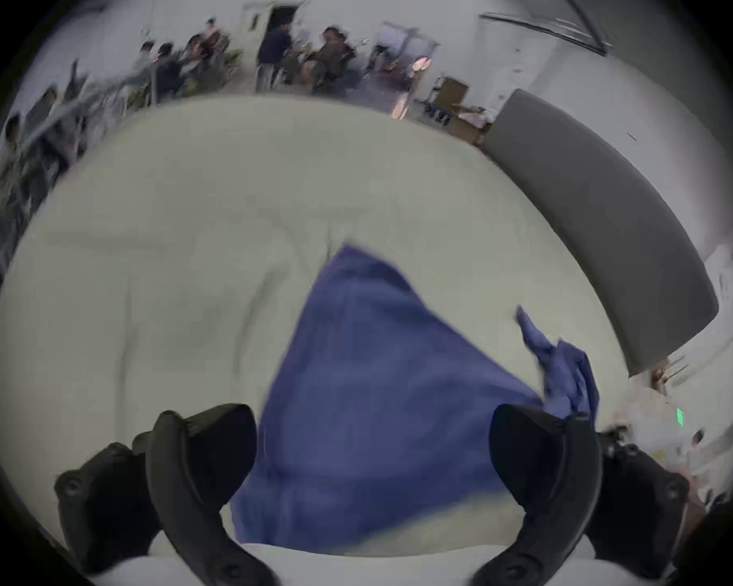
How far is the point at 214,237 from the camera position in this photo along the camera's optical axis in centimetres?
27.3

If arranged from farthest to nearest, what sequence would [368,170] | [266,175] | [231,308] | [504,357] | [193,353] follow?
[368,170], [266,175], [504,357], [231,308], [193,353]

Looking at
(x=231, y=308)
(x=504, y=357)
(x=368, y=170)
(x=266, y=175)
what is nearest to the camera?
(x=231, y=308)

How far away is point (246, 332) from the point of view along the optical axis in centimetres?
22.2

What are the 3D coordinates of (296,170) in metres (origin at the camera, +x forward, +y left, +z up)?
(0.408, 0.142, 0.248)

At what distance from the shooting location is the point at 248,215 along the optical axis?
31.1 centimetres

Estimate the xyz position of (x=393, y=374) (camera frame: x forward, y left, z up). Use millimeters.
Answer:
(240, -29, -90)

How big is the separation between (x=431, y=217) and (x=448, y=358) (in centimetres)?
29.2

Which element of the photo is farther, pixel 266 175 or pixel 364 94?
pixel 364 94

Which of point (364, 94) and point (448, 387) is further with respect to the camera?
point (364, 94)

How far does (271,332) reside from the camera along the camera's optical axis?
23.1 cm

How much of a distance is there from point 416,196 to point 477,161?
694 millimetres

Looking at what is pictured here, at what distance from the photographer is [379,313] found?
27.9 centimetres

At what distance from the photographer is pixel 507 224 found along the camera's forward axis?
556mm

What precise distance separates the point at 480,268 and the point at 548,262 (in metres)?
0.35

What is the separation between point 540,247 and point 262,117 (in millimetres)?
975

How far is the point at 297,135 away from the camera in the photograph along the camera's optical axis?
0.52m

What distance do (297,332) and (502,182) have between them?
3.367ft

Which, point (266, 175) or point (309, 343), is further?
point (266, 175)

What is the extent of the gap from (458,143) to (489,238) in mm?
870

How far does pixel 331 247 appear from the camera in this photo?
320 mm

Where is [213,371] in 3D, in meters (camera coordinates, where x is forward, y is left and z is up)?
(0.189, 0.154, -0.079)

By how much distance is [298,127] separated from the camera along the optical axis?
0.55 meters
